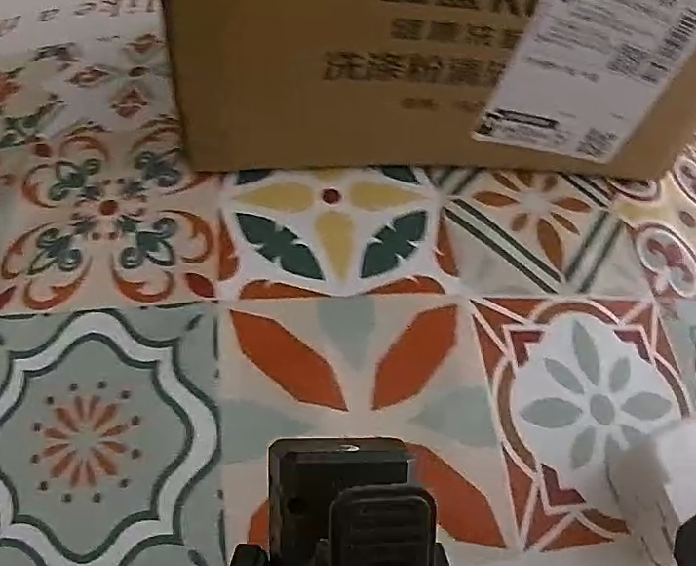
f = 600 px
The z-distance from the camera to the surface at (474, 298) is 22.9 centimeters.
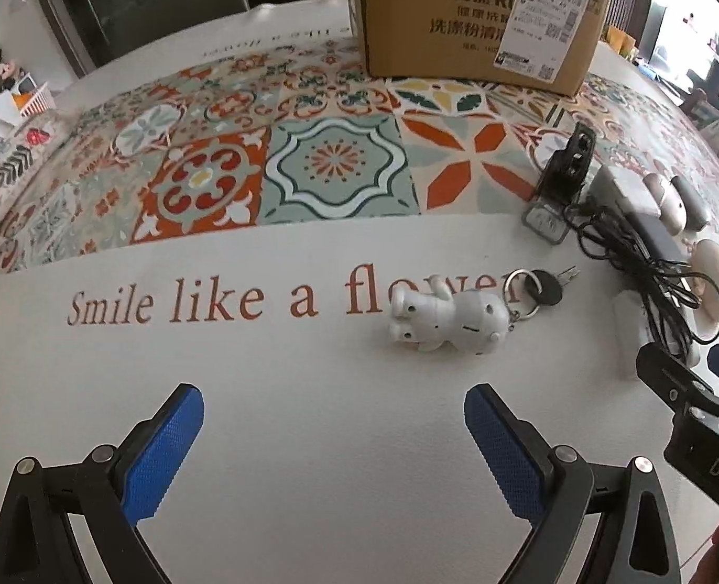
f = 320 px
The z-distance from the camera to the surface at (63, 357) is 13.9 centimeters.
